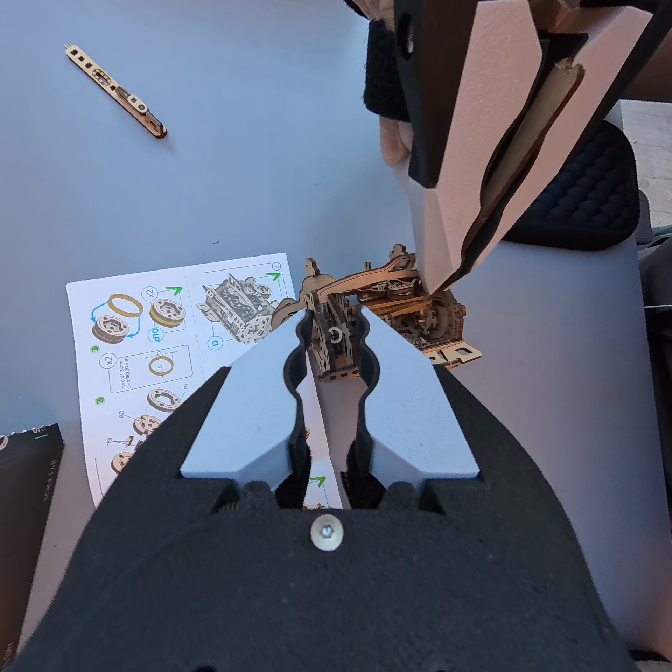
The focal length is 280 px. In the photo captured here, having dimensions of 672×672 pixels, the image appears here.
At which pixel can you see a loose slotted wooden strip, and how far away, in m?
(116, 91), 0.193 m

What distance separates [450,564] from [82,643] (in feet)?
0.179

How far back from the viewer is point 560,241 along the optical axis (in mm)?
250

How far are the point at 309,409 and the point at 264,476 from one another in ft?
0.431

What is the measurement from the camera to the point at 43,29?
19.5 centimetres

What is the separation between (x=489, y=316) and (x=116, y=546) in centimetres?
25.8

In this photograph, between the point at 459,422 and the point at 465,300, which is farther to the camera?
the point at 465,300

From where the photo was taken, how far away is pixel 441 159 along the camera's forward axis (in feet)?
0.287

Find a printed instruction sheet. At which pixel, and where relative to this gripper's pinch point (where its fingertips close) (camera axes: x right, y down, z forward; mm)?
(145, 327), offset (-125, 9, 34)

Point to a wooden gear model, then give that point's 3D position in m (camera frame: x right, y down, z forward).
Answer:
(400,316), at (0.038, -0.012, 0.168)

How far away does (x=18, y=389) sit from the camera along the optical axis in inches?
6.68

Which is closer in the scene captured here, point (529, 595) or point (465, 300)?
point (529, 595)

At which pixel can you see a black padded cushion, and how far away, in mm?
[589, 189], 250 mm

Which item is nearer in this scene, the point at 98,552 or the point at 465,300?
the point at 98,552

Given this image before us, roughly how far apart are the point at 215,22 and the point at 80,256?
0.685 ft

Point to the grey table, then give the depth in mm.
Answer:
(254,163), 214 mm

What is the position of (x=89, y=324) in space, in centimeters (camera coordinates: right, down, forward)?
(-15.8, -0.7, 18.1)

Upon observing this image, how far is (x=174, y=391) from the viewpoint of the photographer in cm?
18.4

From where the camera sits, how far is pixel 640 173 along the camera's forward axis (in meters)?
1.291

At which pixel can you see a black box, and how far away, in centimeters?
(25,491), 14.7 centimeters

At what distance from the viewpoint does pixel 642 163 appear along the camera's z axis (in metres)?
1.302

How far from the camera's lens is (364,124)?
0.773 ft

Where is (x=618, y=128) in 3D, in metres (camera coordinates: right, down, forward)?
(0.264, -0.194, 0.264)
